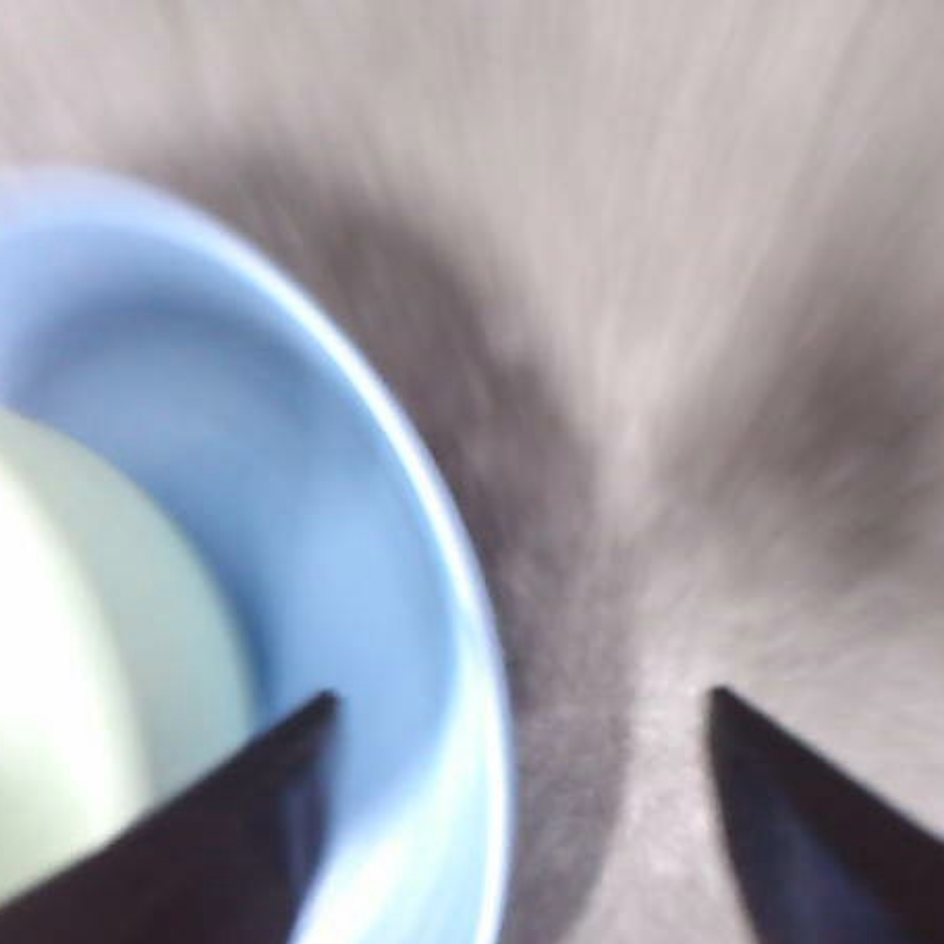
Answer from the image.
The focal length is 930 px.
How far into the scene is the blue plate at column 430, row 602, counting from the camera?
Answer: 165mm
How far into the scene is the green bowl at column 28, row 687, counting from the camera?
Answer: 177mm
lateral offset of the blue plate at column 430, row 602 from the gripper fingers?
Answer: 16mm to the left
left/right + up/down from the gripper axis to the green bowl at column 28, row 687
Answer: 93mm to the left, then 26mm down
